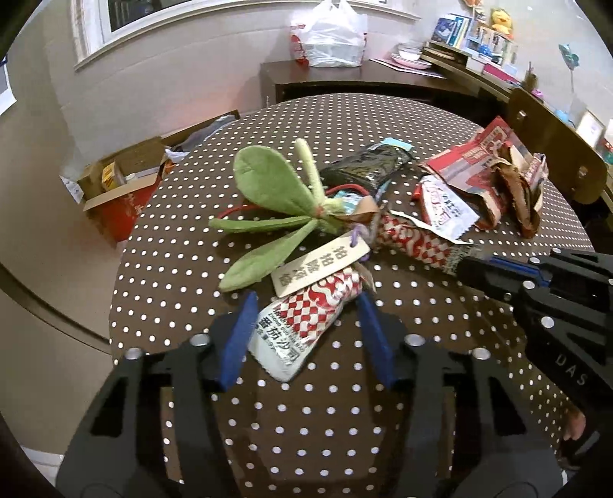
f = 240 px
Estimate depth: the green plush leaf toy near [268, 199]. A rough figure will do. 0.14m.
Between the cardboard box near [123, 180] and the wooden tag near [320, 266], which is nearer the lens? The wooden tag.
Tell me how far into the scene the polka-dot table near [307, 421] sits, measured from the camera. A rough figure will do. 0.09m.
In terms of depth, which comes first from the camera: the red-and-white checked ketchup sachet near [303, 318] or the spot at [317, 186]? The red-and-white checked ketchup sachet near [303, 318].
